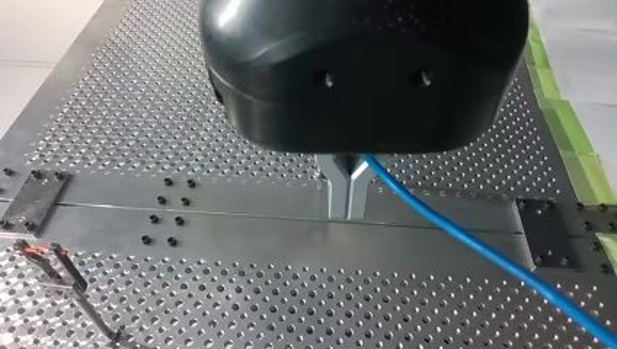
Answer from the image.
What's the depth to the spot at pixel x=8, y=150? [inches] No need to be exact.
Roughly 24 inches from the viewpoint.
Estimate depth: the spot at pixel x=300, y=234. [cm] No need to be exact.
Approximately 53 centimeters.
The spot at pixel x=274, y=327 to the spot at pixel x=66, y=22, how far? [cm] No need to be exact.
I'd say 170 centimeters.
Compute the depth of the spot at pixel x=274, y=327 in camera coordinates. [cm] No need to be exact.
I'd estimate 46 centimeters.
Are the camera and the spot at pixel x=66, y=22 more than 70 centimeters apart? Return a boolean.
True
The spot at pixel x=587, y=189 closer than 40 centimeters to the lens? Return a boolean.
False
